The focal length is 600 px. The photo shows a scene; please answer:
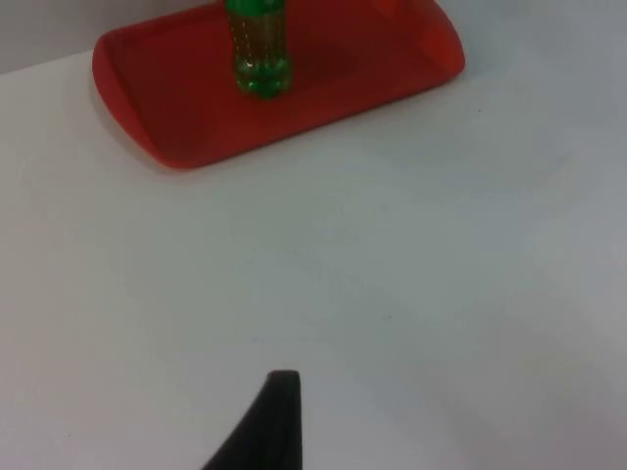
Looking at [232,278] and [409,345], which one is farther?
[232,278]

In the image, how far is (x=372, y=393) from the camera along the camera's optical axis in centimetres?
42.4

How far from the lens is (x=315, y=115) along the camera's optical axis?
61.1 cm

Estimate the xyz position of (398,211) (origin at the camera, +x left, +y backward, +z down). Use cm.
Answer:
(-7.2, -53.3, -3.0)

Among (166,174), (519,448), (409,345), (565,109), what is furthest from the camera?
(565,109)

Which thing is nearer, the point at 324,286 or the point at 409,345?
the point at 409,345

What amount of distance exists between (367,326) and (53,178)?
329 millimetres

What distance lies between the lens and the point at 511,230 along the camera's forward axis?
0.518 m

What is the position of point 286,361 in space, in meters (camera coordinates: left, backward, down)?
(0.023, -0.441, 0.085)

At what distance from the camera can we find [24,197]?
55.1 cm

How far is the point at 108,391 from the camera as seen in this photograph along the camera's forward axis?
1.406 feet

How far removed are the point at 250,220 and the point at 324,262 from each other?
81 millimetres

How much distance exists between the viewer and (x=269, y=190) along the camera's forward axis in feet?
1.812

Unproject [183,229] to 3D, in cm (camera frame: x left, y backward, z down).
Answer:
(11.6, -52.3, -1.4)

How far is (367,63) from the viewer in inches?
26.39

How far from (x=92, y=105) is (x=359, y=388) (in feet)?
1.375

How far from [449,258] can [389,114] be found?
19.3cm

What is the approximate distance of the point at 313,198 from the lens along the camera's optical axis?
1.789ft

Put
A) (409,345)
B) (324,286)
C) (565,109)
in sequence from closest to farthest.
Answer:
(409,345) < (324,286) < (565,109)

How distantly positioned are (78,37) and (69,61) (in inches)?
1.12

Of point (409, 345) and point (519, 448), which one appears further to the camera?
point (409, 345)

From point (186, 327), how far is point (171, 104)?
0.895 ft

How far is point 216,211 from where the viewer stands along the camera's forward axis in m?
0.537
